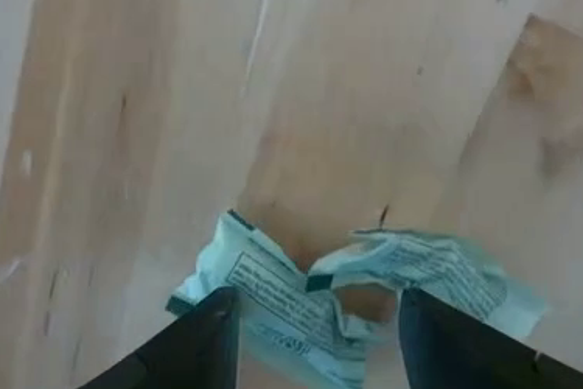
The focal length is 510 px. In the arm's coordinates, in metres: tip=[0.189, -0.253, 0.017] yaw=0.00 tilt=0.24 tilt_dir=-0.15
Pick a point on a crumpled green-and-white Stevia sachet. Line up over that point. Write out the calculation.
Crumpled green-and-white Stevia sachet: at (274, 294)
Where the gripper would land: (321, 309)
Error right in the image ≈ -0.010 m
Error up in the image ≈ 0.005 m
Image right, in the arm's axes = (cos(yaw), sin(yaw)) = (cos(0.00), sin(0.00)) = (1.000, 0.000)
Image up, in the arm's axes = (-sin(yaw), cos(yaw)) = (0.000, 1.000)
Move = error right · image right + error up · image up = -0.010 · (1.000, 0.000) + 0.005 · (0.000, 1.000) = (-0.010, 0.005) m
Goal = tip + move = (0.189, -0.253) + (-0.010, 0.005) = (0.179, -0.248) m
Distance to move = √((-0.010)² + 0.005²) = 0.011 m
Lined up before moving (within 0.02 m)? 0.011 < 0.02, so yes
